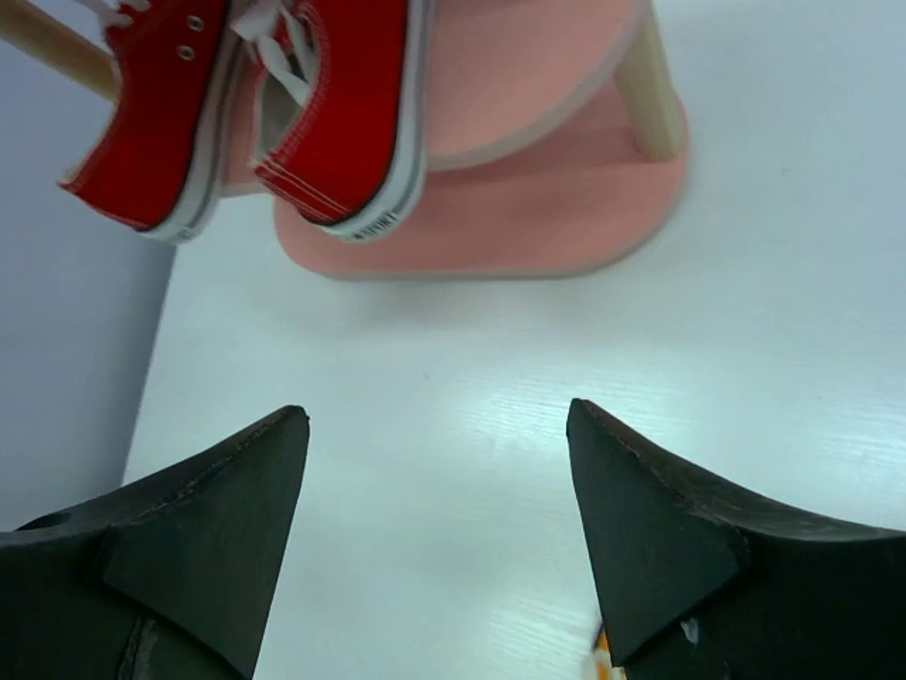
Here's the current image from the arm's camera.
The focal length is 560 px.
If this photo were cut into a left photo and a right photo, which one, right or left, would the shoe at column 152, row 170 mostly fit into?
A) left
B) right
A
Were the shoe dragged directly toward the gripper, would it drift right or left in this view?
A) right
B) left
A
